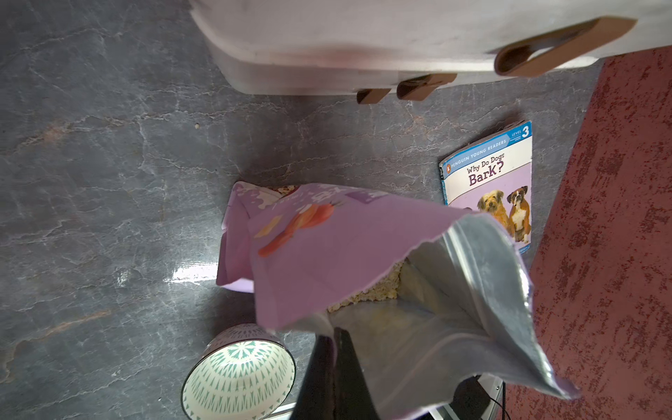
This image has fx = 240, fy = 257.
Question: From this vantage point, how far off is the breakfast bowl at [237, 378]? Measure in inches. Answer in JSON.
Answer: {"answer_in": 12}

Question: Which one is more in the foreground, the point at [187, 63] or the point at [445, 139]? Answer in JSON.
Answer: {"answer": "point at [187, 63]"}

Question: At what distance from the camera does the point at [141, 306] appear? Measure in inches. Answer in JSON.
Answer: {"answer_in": 10}

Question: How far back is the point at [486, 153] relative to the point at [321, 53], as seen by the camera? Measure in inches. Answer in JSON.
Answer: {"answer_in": 10}

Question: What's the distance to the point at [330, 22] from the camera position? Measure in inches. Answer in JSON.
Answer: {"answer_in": 3}

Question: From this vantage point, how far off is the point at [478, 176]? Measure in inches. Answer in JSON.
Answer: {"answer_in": 14}

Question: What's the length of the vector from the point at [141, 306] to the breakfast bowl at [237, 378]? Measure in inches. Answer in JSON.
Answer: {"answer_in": 6}

